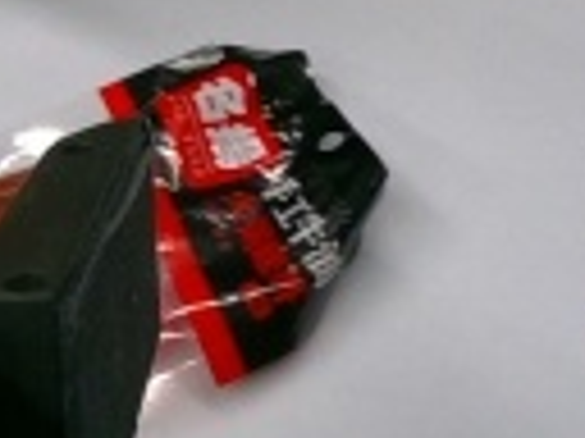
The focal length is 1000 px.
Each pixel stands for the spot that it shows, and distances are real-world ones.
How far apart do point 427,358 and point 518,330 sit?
0.087 ft

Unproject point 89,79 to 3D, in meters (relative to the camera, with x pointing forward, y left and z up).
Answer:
(0.352, 0.072, 0.050)

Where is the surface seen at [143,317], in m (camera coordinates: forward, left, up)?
(0.090, 0.013, -0.009)

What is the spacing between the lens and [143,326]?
0.090 m

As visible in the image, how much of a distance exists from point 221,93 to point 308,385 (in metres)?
0.097

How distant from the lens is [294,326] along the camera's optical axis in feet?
0.888

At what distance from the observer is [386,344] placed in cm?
27.7

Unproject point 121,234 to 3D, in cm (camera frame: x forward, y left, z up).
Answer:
(8.3, 1.4, -0.1)

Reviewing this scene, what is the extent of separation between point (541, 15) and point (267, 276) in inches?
6.16

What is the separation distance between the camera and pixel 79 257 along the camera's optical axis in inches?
2.93

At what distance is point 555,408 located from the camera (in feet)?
0.856

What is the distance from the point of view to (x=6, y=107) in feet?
1.143

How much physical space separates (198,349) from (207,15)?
0.153 meters

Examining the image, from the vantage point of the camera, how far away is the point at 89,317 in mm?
74

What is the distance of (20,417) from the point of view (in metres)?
0.072

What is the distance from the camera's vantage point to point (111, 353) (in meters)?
0.080

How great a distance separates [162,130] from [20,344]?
0.781 feet
